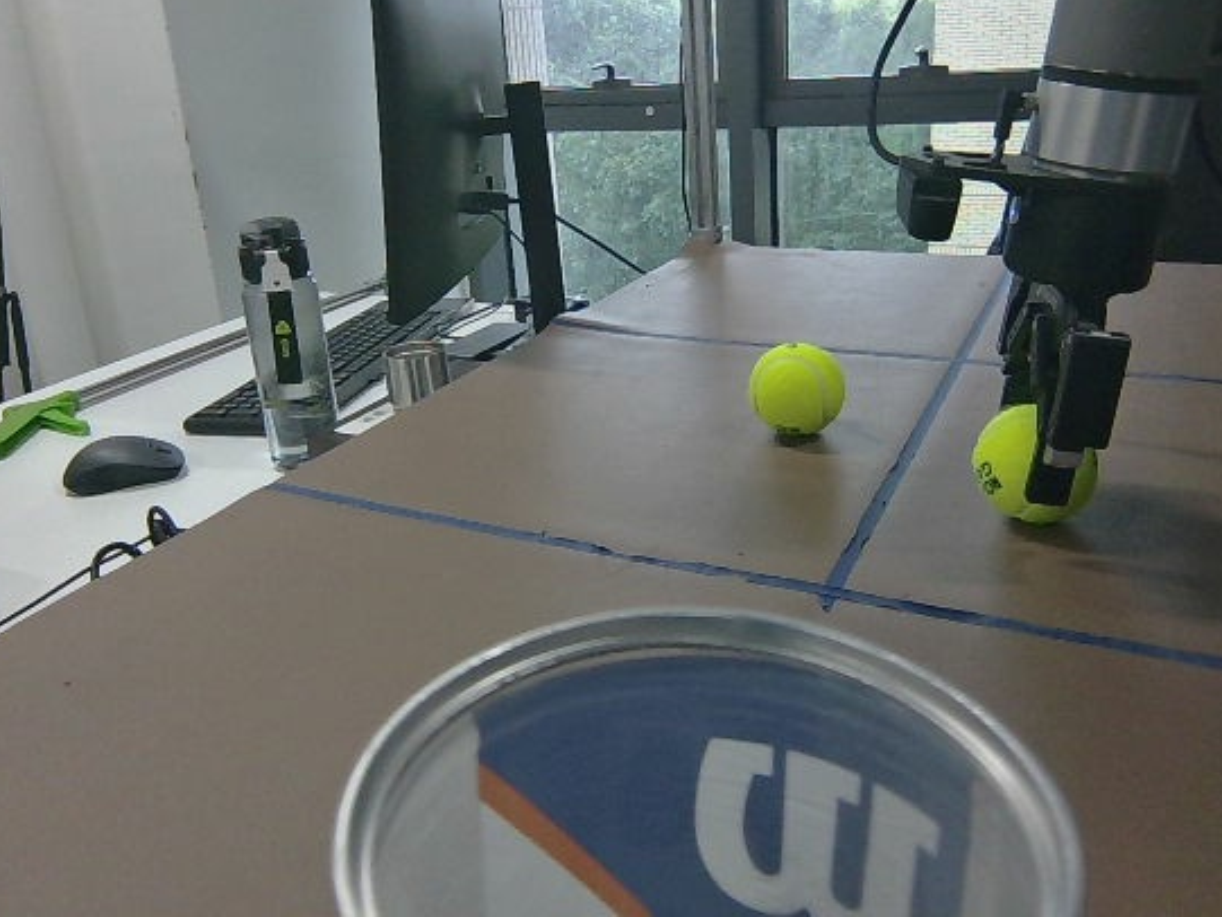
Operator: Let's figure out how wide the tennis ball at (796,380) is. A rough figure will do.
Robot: 7 centimeters
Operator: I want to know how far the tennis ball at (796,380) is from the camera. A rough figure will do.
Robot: 73 centimeters
